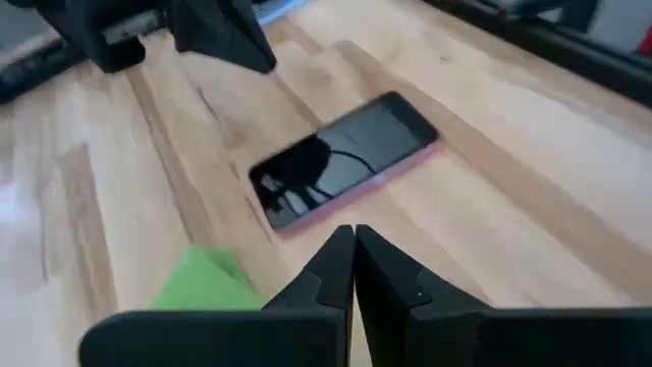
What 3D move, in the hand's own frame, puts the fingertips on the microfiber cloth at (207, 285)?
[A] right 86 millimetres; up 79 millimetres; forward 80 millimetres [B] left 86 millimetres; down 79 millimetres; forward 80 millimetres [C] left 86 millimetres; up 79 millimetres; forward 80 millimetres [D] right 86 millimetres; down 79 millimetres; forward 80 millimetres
B
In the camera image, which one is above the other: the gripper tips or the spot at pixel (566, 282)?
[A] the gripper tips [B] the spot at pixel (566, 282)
A
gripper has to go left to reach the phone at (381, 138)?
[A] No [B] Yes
A
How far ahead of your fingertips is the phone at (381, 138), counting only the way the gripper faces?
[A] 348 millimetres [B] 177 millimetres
B
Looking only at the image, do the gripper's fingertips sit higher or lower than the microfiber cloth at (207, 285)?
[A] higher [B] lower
A
